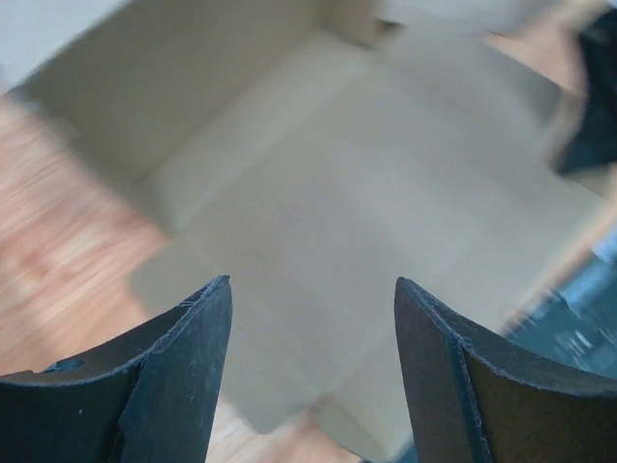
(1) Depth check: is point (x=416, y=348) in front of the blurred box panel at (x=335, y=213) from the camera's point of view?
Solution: yes
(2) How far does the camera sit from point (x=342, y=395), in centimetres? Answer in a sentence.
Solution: From the lens, point (x=342, y=395) is about 31.9 cm away.
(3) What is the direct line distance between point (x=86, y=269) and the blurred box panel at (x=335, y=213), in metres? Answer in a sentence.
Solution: The actual distance between point (x=86, y=269) and the blurred box panel at (x=335, y=213) is close to 0.212 m.
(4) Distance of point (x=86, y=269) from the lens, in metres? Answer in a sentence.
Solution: Seen from the camera, point (x=86, y=269) lies at a depth of 0.343 m.
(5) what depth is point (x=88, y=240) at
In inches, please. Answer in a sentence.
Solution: The distance from the camera to point (x=88, y=240) is 13.8 in.
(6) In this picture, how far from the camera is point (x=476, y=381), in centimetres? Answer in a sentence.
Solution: The z-distance from the camera to point (x=476, y=381) is 7.4 cm.
